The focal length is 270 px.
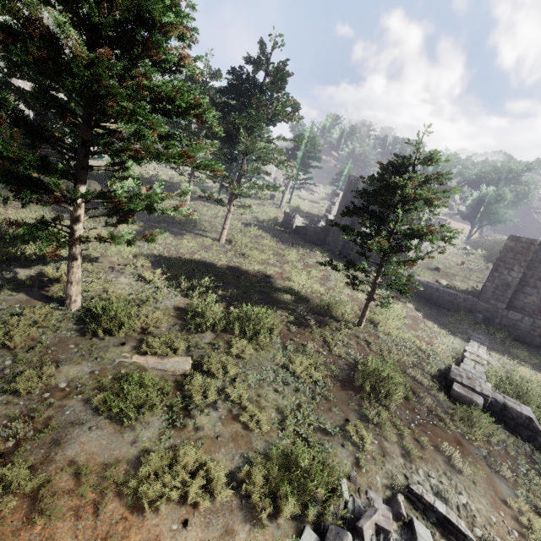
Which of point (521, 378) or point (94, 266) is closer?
point (94, 266)

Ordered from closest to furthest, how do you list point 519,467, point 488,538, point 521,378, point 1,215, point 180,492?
1. point 180,492
2. point 488,538
3. point 519,467
4. point 521,378
5. point 1,215

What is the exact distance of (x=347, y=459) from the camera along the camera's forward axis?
6305mm

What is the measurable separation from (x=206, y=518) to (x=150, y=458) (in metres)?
1.36

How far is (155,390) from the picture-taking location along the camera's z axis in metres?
6.43

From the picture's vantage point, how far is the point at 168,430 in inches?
222

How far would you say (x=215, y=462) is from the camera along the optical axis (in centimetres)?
516

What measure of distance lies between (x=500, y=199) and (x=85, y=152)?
48240mm

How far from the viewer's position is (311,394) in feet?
26.0

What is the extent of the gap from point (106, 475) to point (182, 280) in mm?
7028

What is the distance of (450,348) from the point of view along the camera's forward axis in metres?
13.2

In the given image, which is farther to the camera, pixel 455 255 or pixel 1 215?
pixel 455 255

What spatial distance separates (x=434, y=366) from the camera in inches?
430

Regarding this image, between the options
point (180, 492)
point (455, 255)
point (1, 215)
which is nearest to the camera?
point (180, 492)

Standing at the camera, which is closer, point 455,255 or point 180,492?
point 180,492

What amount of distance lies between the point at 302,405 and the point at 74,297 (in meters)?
7.39

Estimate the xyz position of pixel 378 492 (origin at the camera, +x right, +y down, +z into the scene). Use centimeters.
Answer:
(232, 478, 583)

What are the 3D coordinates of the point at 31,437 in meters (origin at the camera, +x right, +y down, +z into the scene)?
(-4.12, 2.88, 4.67)

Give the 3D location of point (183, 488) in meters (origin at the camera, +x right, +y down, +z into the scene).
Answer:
(-1.50, 3.77, 4.68)

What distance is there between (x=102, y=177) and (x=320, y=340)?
27.4m

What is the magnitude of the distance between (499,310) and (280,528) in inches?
718

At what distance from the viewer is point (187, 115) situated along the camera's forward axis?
21.0ft

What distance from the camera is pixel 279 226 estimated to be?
24.2 metres
